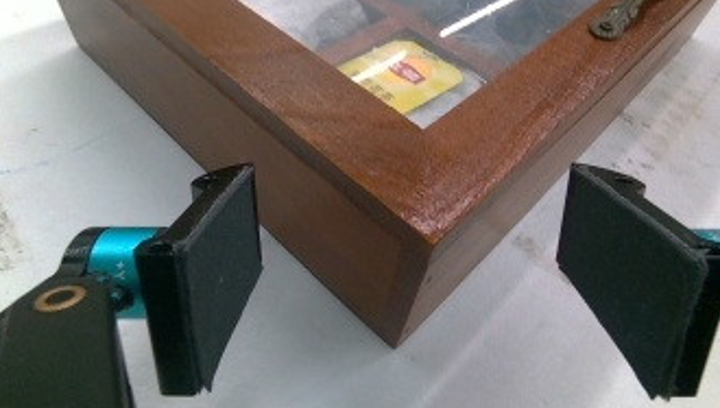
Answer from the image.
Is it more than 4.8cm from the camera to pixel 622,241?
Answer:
yep
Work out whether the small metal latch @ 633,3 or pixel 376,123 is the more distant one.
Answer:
the small metal latch @ 633,3
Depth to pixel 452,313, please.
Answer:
roughly 14.9cm
